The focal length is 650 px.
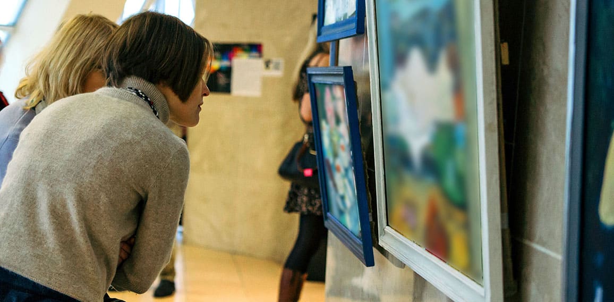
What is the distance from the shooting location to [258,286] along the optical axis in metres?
5.26

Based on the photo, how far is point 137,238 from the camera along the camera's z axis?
71.6 inches

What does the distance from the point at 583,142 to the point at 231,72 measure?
552cm

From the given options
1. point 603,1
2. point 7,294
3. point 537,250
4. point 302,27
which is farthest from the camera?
point 302,27

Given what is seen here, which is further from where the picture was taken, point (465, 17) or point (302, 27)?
point (302, 27)

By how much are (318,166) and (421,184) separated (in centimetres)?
100

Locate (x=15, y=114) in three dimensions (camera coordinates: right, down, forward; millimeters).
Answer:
(-1112, -141, 2486)

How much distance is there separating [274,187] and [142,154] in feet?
14.4

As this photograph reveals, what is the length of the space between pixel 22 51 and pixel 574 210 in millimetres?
9101

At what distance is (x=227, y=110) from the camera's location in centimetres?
626

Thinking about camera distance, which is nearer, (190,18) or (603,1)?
(603,1)

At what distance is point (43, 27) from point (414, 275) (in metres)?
7.79

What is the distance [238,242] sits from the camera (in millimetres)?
6242

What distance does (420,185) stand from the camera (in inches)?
61.8

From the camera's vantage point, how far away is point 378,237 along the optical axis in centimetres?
199

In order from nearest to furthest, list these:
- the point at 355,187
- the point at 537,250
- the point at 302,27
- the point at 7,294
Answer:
1. the point at 537,250
2. the point at 7,294
3. the point at 355,187
4. the point at 302,27

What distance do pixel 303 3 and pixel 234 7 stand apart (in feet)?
2.37

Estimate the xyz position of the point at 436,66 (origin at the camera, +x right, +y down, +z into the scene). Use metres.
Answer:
(0.27, -0.18, 1.38)

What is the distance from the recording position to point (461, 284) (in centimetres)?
135

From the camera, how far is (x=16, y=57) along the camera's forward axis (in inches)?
349

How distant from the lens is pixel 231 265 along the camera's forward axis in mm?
5863

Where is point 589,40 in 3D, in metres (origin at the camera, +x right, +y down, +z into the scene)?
(0.37, -0.15, 0.87)

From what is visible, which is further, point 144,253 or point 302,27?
point 302,27
